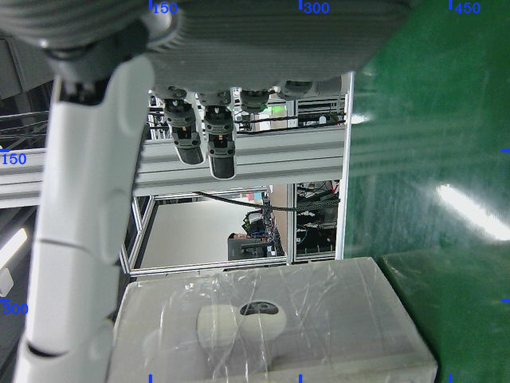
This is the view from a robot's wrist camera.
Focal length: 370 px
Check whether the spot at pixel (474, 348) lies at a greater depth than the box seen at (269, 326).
No.
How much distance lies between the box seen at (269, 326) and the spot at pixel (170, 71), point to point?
Around 16 centimeters, point to point.
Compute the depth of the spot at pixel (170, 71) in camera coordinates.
I'd estimate 9 centimeters.
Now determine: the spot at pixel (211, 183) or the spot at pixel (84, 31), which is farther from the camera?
The spot at pixel (211, 183) is more distant.
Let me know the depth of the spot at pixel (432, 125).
I'd estimate 17 centimeters.
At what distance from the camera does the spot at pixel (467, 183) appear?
That's 15 centimeters.
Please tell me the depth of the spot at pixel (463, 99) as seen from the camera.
14 centimeters.
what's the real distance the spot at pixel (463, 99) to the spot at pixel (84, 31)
Estimated: 14 centimeters.
